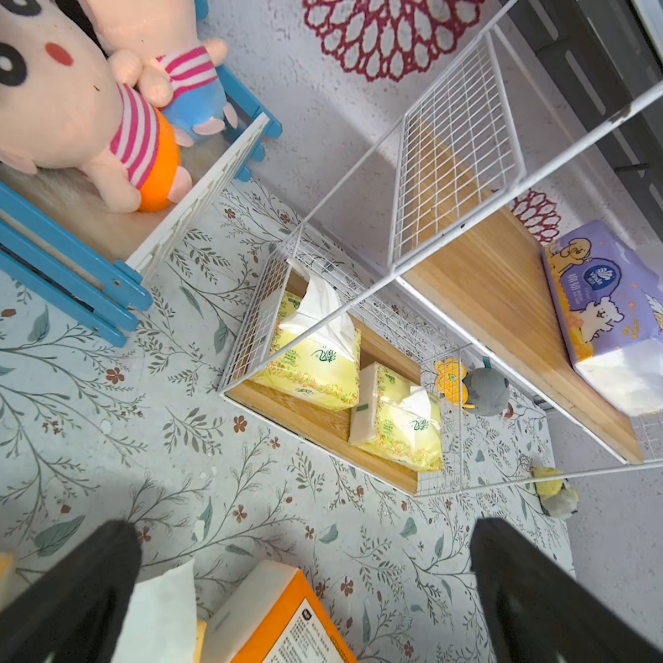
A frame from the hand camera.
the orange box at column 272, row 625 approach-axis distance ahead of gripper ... 9 cm
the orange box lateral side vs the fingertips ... left
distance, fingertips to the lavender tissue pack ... 31 cm
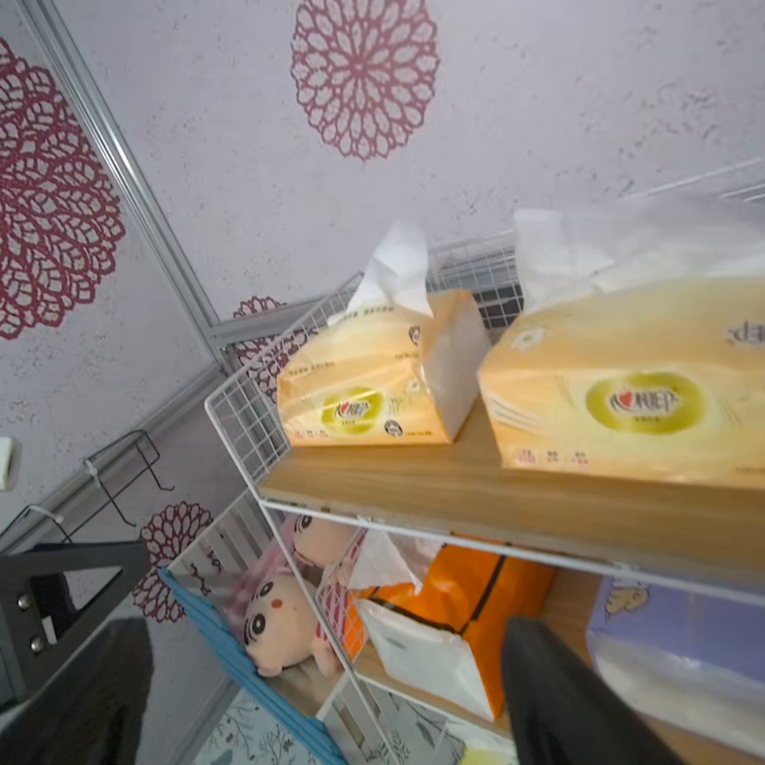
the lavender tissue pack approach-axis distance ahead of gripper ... 9 cm
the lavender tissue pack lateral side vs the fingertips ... right
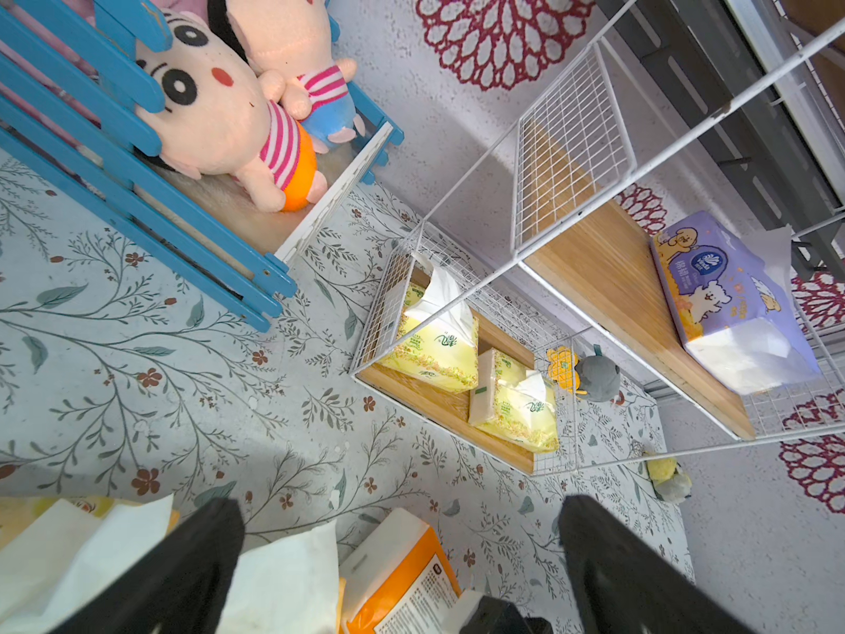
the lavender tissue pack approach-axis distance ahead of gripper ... 19 cm
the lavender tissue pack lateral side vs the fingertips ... right
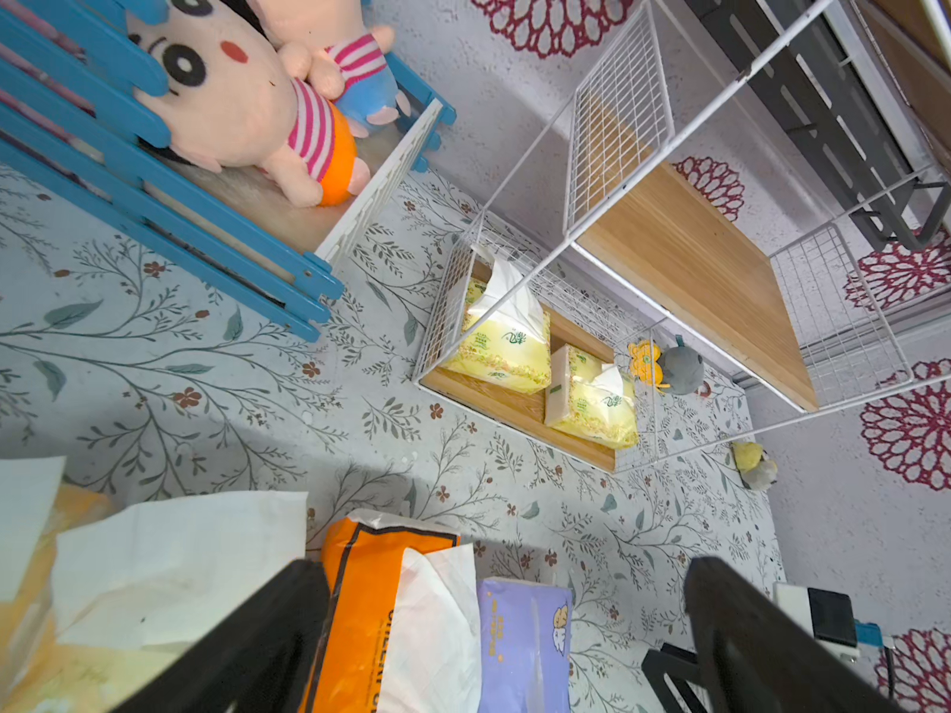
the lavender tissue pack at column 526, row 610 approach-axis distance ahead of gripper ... 14 cm
